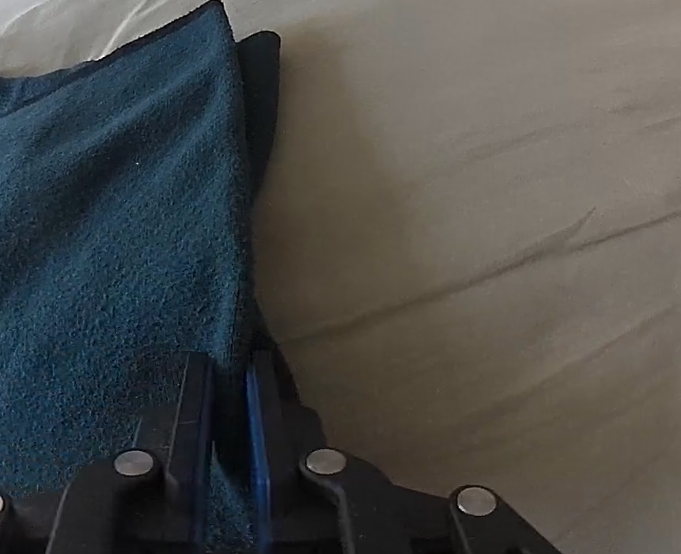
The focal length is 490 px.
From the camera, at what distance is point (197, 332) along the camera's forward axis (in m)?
0.136

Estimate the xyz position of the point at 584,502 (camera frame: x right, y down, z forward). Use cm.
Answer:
(7.4, 6.4, 11.9)

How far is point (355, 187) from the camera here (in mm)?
181

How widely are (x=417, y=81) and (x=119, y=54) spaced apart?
0.157m

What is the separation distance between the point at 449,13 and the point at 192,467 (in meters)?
0.249

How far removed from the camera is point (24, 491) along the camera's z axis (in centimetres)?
12.0

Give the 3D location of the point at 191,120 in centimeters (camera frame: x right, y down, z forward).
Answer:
(-5.8, -6.3, 18.3)

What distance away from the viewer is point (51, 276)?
154mm

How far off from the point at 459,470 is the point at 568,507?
0.036 meters

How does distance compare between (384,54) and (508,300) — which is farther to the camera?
(384,54)

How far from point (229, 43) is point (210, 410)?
177 mm

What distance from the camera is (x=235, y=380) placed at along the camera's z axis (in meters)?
0.123

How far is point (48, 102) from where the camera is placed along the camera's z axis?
212mm

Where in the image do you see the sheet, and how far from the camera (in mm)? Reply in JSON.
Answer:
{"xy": [558, 168], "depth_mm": 176}

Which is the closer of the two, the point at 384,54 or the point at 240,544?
the point at 240,544

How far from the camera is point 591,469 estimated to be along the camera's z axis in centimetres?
12.3

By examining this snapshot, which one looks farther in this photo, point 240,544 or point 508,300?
point 508,300

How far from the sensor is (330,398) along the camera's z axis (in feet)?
0.468
